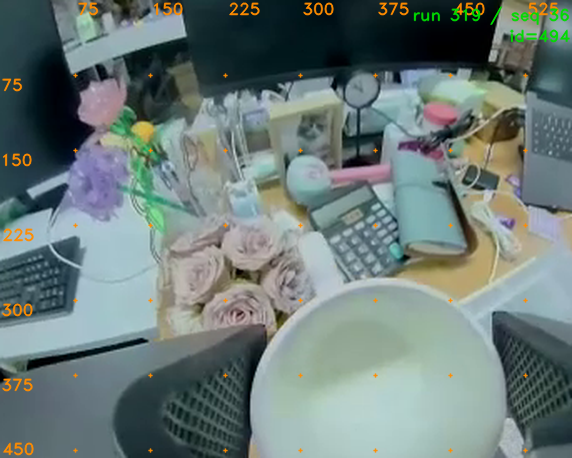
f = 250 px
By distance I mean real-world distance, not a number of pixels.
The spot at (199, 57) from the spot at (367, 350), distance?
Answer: 42.0cm
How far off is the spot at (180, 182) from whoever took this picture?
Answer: 28.2cm
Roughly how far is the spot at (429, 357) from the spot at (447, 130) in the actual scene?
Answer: 43.3cm
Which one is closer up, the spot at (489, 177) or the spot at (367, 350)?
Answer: The spot at (367, 350)
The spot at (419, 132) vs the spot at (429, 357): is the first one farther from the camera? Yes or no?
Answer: Yes
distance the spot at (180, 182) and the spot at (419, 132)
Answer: 38.4cm
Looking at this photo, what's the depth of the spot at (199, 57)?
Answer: 33.7cm
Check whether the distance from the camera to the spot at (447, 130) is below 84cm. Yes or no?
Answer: Yes
